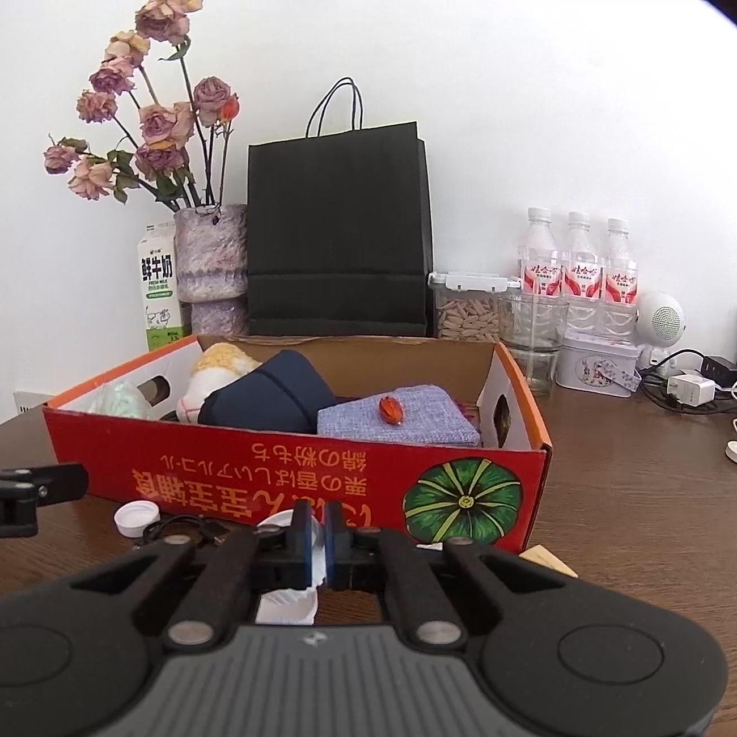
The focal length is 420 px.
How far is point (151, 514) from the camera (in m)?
0.245
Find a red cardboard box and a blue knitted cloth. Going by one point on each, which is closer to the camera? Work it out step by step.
Red cardboard box: at (436, 492), depth ≈ 19.4 cm
Blue knitted cloth: at (433, 420), depth ≈ 26.2 cm
Depths: 19.4 < 26.2
Answer: red cardboard box
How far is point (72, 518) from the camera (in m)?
0.257
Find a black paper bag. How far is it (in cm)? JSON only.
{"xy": [339, 223], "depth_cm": 51.2}
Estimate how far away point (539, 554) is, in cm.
18.9
